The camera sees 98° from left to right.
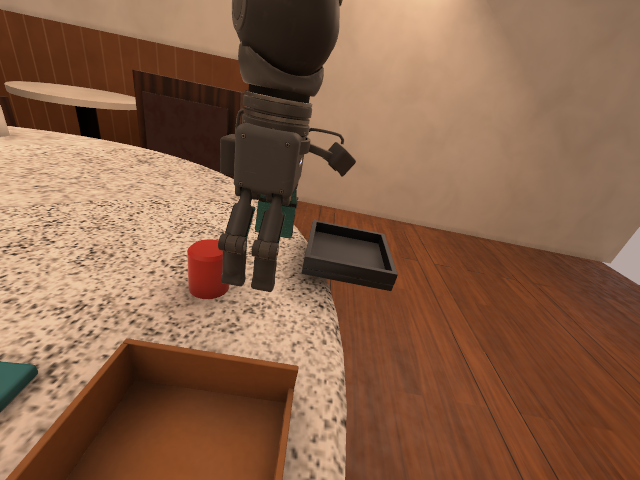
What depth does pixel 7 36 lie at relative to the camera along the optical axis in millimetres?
2392

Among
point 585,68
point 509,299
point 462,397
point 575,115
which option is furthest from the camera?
point 575,115

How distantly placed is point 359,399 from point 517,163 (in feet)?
8.764

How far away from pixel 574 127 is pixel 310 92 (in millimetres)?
3286

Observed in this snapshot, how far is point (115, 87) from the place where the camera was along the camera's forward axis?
2.518 meters

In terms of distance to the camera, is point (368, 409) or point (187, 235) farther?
point (368, 409)

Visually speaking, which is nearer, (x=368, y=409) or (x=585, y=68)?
(x=368, y=409)

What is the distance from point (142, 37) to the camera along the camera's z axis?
2.364m

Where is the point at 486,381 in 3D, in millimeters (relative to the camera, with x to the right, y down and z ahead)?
(774, 658, 1286)

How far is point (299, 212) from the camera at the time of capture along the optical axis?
2657 mm

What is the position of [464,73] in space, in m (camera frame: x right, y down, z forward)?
(1.217, -1.402, 2.329)

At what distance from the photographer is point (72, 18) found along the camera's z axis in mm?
2336

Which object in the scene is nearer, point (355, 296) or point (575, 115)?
point (355, 296)

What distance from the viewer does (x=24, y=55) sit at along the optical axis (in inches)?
96.45

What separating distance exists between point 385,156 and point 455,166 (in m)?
0.683

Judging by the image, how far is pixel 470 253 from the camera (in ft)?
8.389

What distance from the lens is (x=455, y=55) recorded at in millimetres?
2278

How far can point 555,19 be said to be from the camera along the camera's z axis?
2134 millimetres

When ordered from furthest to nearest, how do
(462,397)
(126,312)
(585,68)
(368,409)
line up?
(585,68), (462,397), (368,409), (126,312)

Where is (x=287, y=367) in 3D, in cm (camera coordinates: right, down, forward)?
(-2.6, 10.3, 22.4)

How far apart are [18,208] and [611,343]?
2.733 meters

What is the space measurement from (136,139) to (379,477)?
3.222 metres

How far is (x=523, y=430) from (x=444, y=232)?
2.058m
